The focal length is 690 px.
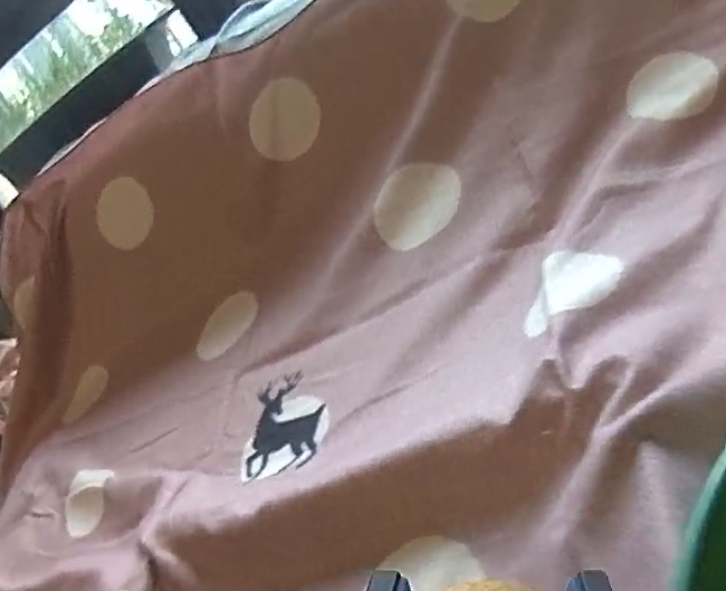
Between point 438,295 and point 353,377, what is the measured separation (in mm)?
73

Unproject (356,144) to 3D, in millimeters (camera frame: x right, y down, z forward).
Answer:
(-7, -122, 549)

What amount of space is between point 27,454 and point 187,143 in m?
0.361

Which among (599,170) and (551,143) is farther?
(551,143)

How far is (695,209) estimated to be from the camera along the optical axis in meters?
0.357

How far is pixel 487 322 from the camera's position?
38.8 cm

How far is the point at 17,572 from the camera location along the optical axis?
48.6 cm

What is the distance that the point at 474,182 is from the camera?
47.1 centimetres

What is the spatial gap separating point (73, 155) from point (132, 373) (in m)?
0.231

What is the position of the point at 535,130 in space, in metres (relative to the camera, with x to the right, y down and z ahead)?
(0.116, -0.118, 0.462)

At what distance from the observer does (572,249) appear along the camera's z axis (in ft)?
1.221

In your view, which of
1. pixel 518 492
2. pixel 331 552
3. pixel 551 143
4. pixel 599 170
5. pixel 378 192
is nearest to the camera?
pixel 518 492

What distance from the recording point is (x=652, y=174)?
39.4cm

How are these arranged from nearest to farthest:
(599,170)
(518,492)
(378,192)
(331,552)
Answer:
(518,492), (331,552), (599,170), (378,192)

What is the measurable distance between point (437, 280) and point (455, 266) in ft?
0.048

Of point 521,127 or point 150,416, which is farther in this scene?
point 150,416

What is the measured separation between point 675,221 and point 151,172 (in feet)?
1.529

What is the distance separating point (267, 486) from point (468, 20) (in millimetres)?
376

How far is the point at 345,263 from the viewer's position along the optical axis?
19.74 inches

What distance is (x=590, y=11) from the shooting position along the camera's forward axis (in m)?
0.472

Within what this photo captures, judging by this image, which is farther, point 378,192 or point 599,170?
point 378,192

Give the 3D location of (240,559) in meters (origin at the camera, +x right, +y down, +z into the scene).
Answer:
(-0.067, 0.133, 0.334)

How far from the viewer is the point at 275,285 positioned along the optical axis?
0.565m
